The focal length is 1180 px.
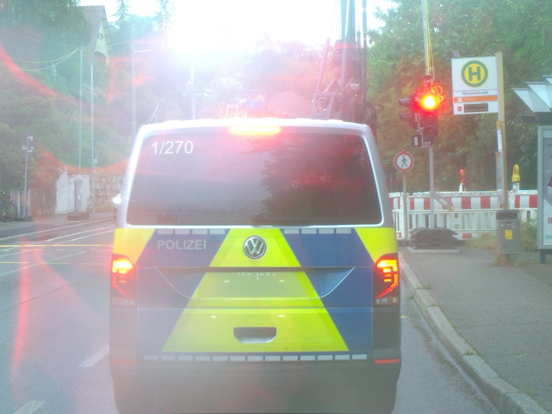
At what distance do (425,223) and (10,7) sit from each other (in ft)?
90.3

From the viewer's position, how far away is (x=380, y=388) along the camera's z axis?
701 cm

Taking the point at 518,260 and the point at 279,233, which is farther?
the point at 518,260

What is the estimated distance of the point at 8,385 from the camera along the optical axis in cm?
895

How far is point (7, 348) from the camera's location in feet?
36.0

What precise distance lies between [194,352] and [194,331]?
4.8 inches

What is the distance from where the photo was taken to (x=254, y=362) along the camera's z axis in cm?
700

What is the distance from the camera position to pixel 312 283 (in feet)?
23.0

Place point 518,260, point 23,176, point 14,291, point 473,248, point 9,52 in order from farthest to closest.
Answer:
1. point 9,52
2. point 23,176
3. point 473,248
4. point 518,260
5. point 14,291

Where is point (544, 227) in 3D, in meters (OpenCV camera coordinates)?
(5.15, 0.38, 22.76)

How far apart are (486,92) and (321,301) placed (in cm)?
1275

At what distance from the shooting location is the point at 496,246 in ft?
75.2

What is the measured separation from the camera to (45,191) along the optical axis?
141 feet

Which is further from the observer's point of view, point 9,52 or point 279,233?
point 9,52

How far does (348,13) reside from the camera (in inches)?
2280

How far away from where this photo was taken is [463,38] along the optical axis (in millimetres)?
33729

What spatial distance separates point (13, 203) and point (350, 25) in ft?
83.5

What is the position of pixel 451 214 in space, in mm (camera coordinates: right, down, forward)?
(3580, 155, 24226)

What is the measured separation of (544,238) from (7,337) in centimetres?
1316

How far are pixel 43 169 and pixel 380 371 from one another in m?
37.0

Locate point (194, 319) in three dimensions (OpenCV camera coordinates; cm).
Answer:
(-48, 66, 697)

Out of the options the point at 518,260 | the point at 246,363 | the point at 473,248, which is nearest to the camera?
the point at 246,363

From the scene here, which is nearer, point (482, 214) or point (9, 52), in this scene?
point (482, 214)
